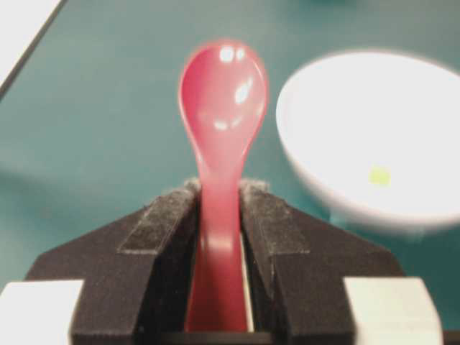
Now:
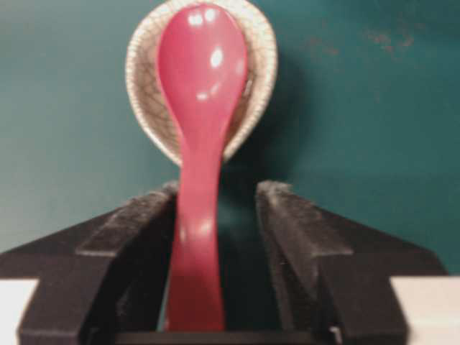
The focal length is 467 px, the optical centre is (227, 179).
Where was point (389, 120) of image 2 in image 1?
out of view
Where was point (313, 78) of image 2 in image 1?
hidden
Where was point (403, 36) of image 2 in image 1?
hidden
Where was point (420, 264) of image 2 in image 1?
on the gripper
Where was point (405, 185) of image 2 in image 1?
out of view
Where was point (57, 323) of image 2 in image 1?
on the gripper
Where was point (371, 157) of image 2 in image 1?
out of view
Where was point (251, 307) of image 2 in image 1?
out of view
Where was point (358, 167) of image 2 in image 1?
out of view
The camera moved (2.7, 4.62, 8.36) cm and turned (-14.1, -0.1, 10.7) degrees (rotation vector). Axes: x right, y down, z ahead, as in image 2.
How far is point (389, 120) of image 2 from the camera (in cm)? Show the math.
In image 1: out of view, so can't triangulate
Depth ≈ 20.2 cm
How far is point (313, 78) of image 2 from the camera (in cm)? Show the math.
In image 1: hidden, so can't triangulate
Depth ≈ 21.7 cm
